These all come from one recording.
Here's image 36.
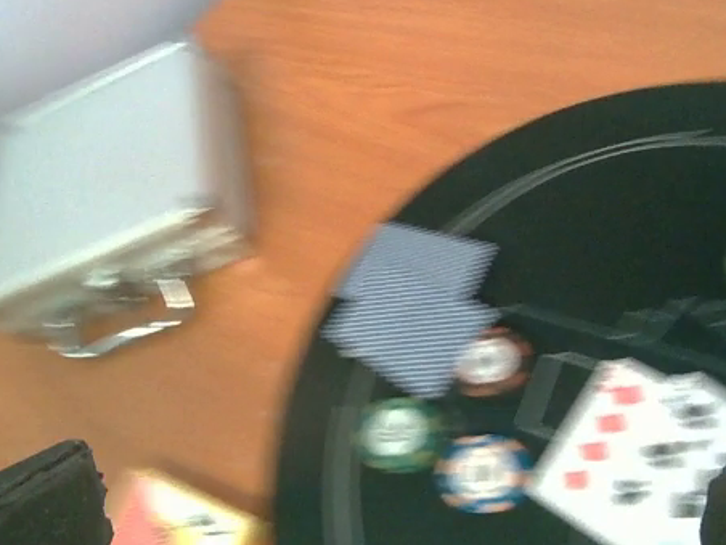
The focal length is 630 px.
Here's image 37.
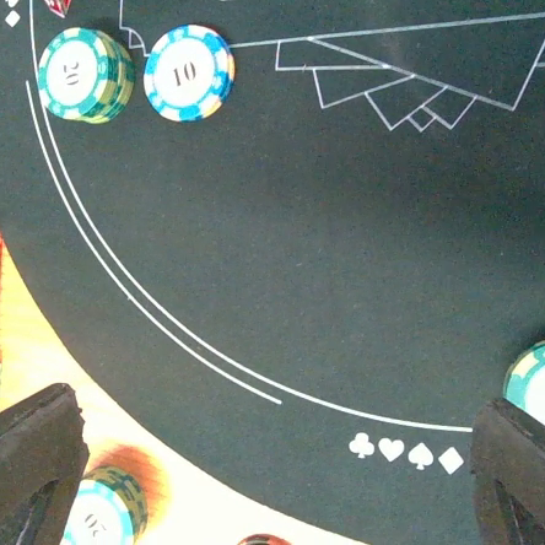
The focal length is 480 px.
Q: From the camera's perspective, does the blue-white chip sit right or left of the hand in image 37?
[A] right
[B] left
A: B
